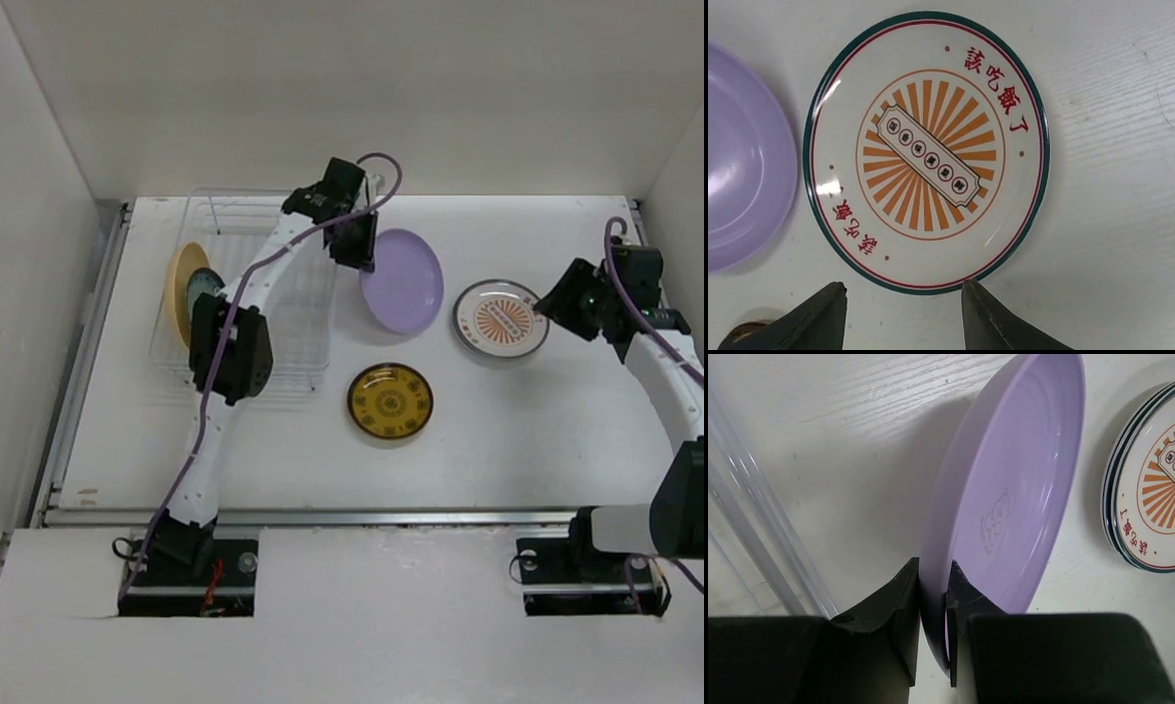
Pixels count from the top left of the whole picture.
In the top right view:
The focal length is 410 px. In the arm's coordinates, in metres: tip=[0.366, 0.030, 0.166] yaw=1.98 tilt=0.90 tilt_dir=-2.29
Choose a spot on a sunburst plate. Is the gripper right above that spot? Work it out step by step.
Sunburst plate: pixel (926, 150)
Going straight down, the gripper lands at: (998, 251)
Offset right in the image ≈ -0.051 m
Offset up in the image ≈ 0.064 m
Image right, in the arm's axes = (cos(yaw), sin(yaw)) = (cos(1.98), sin(1.98)) = (-0.398, 0.917)
Image up, in the arm's axes = (-sin(yaw), cos(yaw)) = (-0.917, -0.398)
Move = offset right × image right + offset up × image up = -0.051 × (-0.398, 0.917) + 0.064 × (-0.917, -0.398) = (-0.038, -0.072) m
New position = tip + move = (0.366, 0.030) + (-0.038, -0.072) = (0.328, -0.042) m
Length of the move = √((-0.038)² + (-0.072)²) = 0.081 m
Lined up (within 0.02 m)? 0.081 ≥ 0.02, so no
